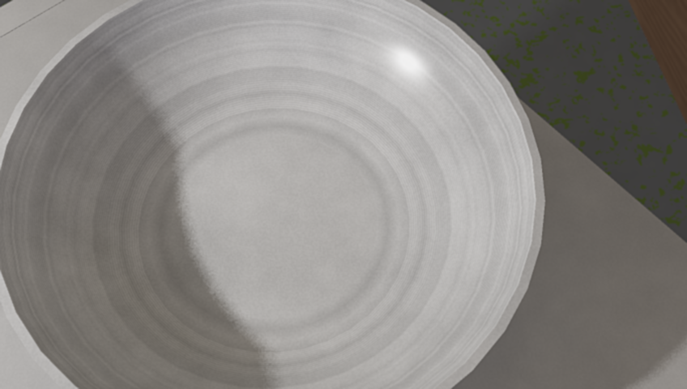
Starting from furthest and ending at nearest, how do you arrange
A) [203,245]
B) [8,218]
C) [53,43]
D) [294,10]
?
[53,43] → [294,10] → [203,245] → [8,218]

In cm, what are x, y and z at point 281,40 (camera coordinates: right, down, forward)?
(-2.5, -6.1, 32.2)

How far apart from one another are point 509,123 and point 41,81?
165mm

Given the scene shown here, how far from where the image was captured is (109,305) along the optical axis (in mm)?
276

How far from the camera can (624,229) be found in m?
0.306

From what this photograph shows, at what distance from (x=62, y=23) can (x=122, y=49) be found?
0.061m

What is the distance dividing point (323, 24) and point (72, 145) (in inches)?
4.17

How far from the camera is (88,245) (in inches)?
11.26

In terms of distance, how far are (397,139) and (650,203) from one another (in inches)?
26.08

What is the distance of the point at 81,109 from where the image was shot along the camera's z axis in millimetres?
299

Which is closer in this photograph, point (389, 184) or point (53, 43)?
point (389, 184)

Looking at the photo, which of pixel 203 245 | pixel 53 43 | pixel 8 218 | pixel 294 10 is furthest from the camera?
pixel 53 43

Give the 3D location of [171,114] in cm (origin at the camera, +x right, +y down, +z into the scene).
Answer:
(-6.7, -3.1, 31.7)

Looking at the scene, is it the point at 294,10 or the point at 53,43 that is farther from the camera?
the point at 53,43

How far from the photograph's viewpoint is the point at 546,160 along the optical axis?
12.61 inches

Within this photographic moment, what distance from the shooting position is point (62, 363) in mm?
242

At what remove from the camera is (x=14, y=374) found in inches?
10.97

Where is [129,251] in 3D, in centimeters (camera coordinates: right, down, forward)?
(-7.7, 2.1, 29.3)

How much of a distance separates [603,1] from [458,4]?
0.605 ft

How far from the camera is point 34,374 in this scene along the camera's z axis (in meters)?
0.279

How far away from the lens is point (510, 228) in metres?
0.272

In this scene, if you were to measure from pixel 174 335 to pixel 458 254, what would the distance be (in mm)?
102

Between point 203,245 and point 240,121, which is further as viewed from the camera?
point 240,121
